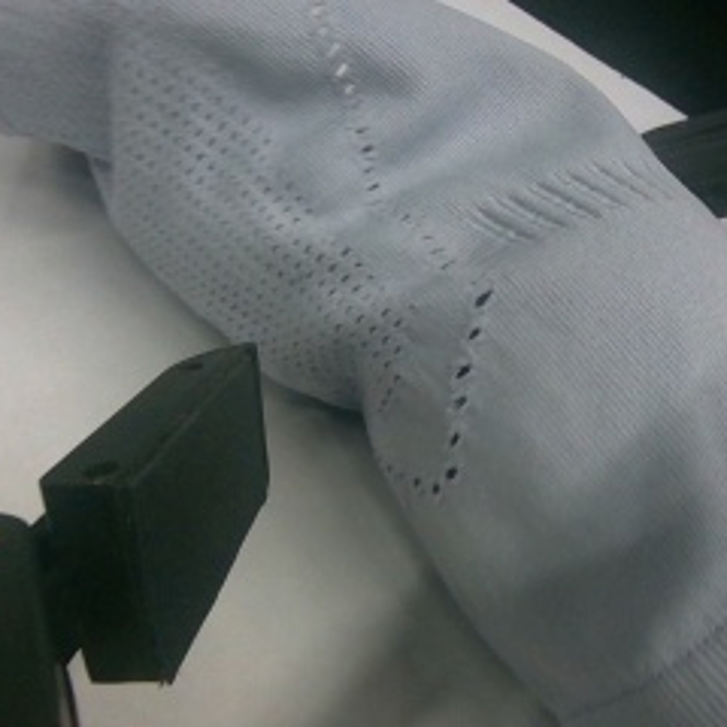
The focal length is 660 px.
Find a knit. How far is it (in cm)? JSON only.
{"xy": [543, 349], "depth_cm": 14.1}
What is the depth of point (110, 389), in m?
0.166
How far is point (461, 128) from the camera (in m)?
0.157
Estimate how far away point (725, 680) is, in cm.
12.4
